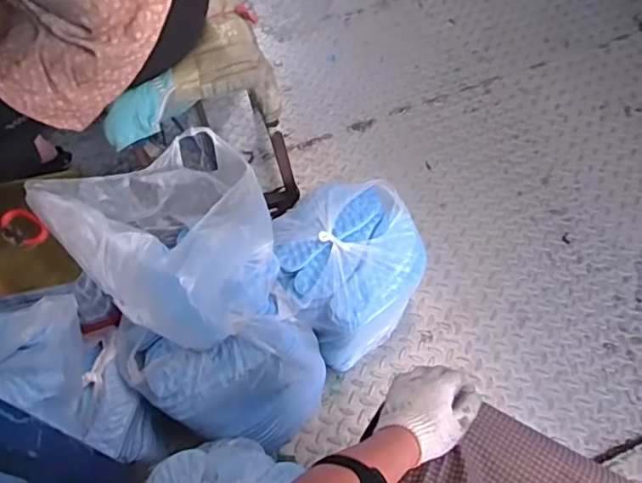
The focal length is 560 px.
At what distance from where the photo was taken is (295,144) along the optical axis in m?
1.52

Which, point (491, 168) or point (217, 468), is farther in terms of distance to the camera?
point (491, 168)

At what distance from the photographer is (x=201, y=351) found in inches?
38.58

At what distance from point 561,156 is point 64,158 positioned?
1297mm

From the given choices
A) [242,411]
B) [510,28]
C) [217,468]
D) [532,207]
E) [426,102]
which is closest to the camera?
[217,468]

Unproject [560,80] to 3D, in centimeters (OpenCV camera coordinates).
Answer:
(73.4, -49.4, 170.5)

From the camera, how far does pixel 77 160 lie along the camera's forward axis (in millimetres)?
1442

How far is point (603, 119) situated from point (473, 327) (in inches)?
31.18

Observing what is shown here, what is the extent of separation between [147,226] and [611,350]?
1.04 metres

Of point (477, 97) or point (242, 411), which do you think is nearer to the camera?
point (242, 411)

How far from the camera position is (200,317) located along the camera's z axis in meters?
0.88

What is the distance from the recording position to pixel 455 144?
4.997ft

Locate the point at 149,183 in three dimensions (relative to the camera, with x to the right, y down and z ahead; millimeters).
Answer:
(-321, -109, 1040)

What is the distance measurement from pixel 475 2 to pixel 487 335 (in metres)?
1.23

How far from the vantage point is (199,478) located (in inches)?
35.45

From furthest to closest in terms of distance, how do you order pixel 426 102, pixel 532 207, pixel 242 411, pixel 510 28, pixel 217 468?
1. pixel 510 28
2. pixel 426 102
3. pixel 532 207
4. pixel 242 411
5. pixel 217 468

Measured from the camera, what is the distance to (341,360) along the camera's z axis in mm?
1186

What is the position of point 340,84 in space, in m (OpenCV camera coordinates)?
(0.060, -0.468, 1.658)

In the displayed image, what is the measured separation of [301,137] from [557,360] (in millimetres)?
855

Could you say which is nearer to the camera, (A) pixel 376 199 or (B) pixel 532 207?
(A) pixel 376 199

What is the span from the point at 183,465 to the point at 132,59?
2.139 ft

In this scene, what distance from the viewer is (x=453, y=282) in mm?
1306

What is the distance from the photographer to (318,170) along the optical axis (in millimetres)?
1475
